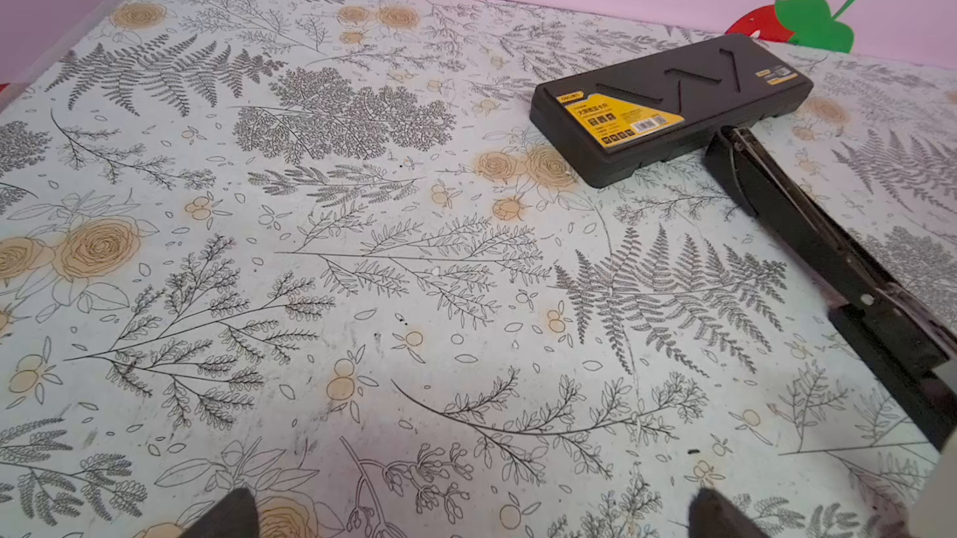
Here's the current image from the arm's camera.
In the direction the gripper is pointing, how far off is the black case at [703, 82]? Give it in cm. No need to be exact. Looking down the gripper's axis, the fingertips are behind the black case at [703, 82] by 32 cm.
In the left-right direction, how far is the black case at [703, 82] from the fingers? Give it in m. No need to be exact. The side-to-side move that centers the gripper on the black case at [703, 82] is 0.19 m right.
